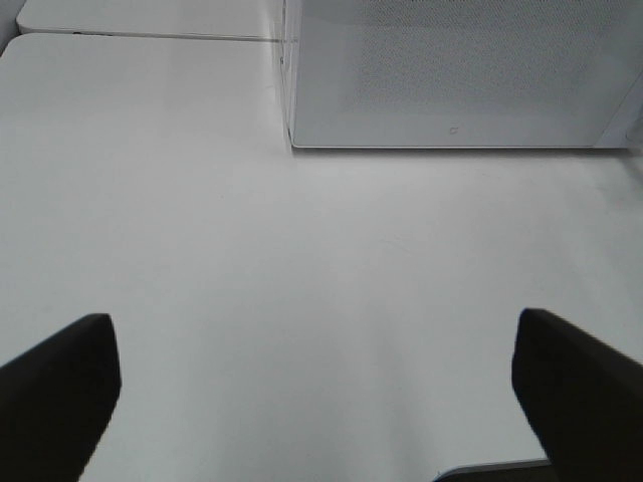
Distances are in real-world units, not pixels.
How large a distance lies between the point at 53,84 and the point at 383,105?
40.4 centimetres

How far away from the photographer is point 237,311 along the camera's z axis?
412 millimetres

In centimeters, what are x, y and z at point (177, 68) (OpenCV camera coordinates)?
(-18.4, -19.5, 64.5)

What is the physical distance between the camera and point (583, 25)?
45.0 centimetres

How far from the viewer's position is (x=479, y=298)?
435 millimetres

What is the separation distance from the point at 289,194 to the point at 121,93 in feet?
0.86

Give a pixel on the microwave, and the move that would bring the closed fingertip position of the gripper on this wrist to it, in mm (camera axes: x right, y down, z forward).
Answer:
(452, 70), offset (125, -172, 349)

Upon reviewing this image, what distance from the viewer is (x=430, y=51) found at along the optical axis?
0.45 metres

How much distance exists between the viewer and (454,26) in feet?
1.43

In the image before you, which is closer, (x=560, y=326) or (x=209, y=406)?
(x=560, y=326)

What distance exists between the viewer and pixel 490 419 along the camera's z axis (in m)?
0.37

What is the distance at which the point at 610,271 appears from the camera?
465 millimetres

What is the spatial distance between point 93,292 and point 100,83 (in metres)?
0.31

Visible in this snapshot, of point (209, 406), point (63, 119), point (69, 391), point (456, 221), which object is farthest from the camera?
point (63, 119)

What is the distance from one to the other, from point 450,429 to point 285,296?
16.3 cm

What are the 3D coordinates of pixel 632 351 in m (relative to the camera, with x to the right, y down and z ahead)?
(0.256, 0.109, 0.410)

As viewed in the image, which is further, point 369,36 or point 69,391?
point 369,36

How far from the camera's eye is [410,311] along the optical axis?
422 millimetres
